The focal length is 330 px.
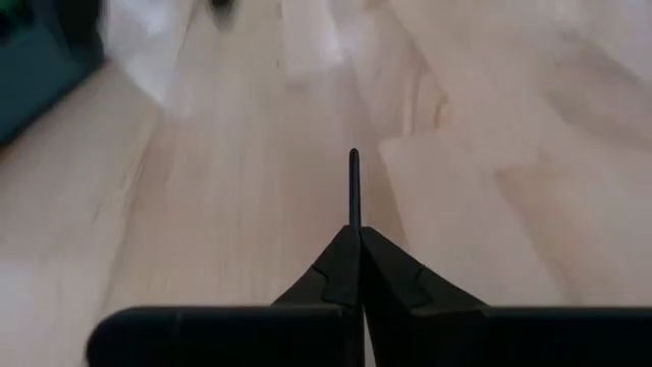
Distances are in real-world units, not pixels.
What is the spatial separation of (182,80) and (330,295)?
0.804 feet

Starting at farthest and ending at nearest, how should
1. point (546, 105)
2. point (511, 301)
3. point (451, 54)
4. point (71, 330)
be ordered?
1. point (451, 54)
2. point (546, 105)
3. point (71, 330)
4. point (511, 301)

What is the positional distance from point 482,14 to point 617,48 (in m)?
0.086

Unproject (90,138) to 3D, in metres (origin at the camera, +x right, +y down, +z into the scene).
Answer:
(-0.167, -0.034, 0.229)

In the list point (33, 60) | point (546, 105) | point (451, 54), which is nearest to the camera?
point (546, 105)

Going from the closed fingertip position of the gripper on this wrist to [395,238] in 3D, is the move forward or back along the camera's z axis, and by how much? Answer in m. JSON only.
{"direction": "forward", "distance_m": 0.032}

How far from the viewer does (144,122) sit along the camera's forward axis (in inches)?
9.01

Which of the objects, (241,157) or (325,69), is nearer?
(241,157)

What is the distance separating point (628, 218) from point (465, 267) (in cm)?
6.7

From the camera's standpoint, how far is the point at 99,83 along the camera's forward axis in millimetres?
276

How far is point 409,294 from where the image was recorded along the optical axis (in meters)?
0.063

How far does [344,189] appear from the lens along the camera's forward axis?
6.37 inches

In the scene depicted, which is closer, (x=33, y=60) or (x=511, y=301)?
(x=511, y=301)

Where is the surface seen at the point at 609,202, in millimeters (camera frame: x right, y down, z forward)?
(115, 6, 133)

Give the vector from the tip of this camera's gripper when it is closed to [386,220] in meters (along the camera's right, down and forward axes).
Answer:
(0.016, -0.004, 0.038)

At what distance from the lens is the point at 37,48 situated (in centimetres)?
24.2

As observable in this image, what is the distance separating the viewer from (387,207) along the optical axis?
0.496ft

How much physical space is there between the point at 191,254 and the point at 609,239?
6.91 inches

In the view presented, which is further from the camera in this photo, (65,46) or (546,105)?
(65,46)

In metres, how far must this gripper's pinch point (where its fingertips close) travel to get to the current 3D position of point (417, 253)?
0.038

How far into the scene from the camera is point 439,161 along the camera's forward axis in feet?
0.532

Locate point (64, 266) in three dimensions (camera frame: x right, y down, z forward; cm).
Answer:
(-13.3, 4.0, 16.4)

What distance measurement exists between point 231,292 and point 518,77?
7.52 inches

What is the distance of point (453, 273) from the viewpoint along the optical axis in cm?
12.7

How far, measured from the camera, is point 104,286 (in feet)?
0.500

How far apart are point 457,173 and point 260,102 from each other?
0.133 meters

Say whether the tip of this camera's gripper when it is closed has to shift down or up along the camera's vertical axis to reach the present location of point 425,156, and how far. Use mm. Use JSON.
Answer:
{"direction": "up", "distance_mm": 34}
